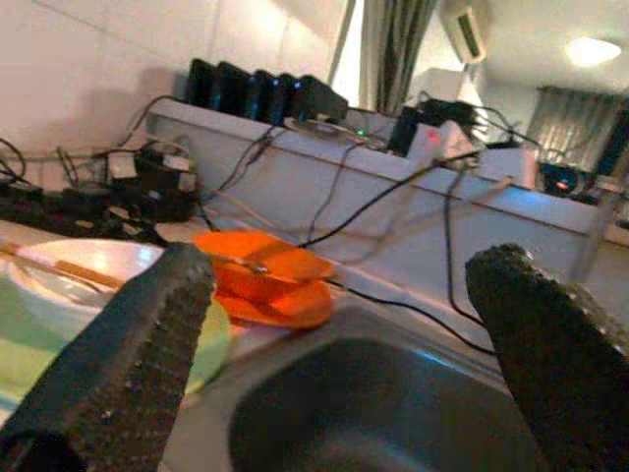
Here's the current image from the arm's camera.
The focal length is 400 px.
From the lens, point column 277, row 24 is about 114cm away.
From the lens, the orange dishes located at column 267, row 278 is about 46cm away.
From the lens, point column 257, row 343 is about 41cm away.
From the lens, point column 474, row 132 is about 60cm away.
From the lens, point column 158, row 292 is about 7cm away.
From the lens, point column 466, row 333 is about 55cm away.
